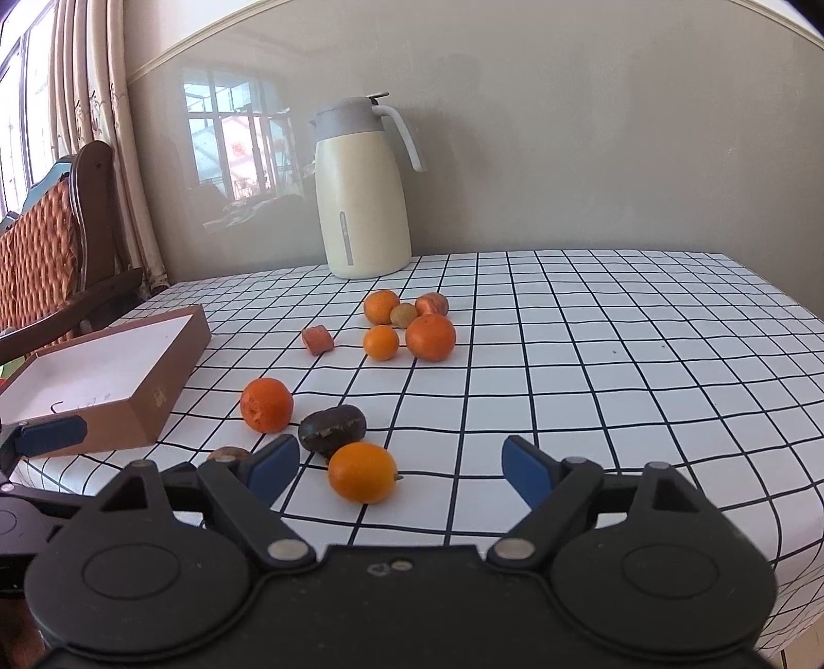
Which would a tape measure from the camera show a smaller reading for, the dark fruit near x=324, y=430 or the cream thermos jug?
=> The dark fruit.
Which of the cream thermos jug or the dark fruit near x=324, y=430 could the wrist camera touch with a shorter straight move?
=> The dark fruit.
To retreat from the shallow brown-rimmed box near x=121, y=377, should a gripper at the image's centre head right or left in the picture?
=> Right.
